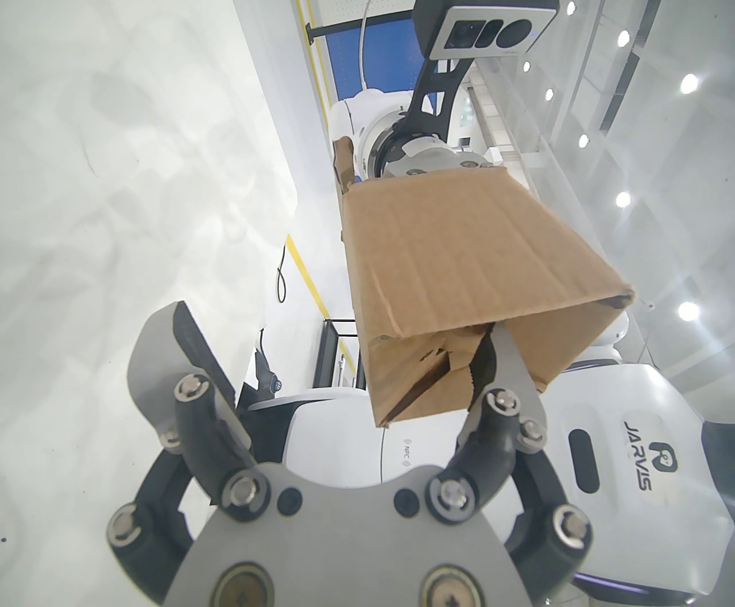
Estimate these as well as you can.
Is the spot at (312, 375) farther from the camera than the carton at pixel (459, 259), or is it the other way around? the spot at (312, 375)
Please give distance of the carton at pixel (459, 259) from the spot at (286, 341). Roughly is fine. around 6ft
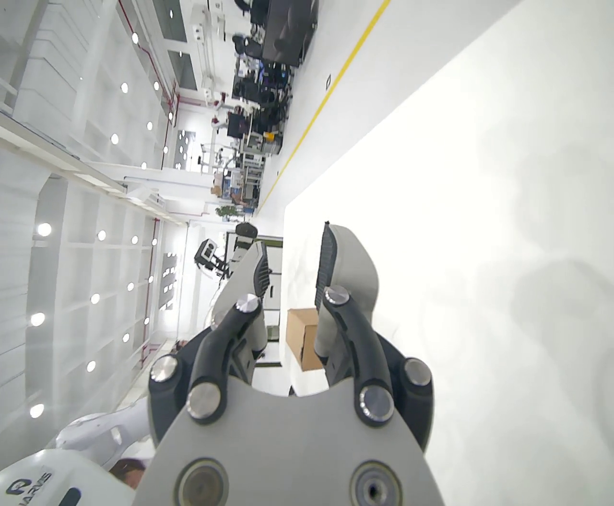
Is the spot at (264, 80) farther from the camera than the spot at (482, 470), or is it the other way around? the spot at (264, 80)
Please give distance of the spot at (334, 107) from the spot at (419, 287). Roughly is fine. around 7ft
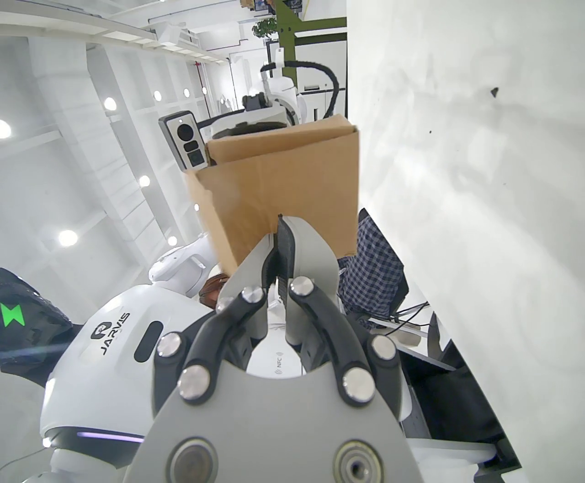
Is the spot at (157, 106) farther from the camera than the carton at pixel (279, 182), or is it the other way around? the spot at (157, 106)
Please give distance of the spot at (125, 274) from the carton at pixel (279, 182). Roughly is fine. around 18ft
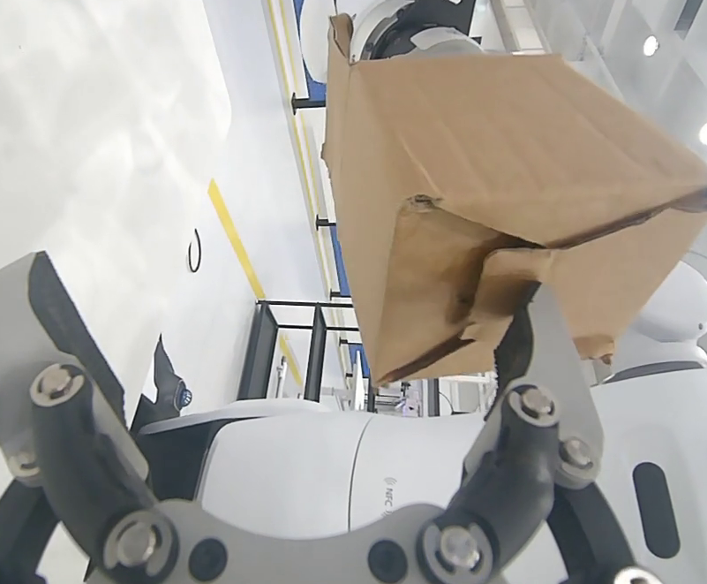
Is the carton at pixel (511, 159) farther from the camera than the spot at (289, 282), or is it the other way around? the spot at (289, 282)
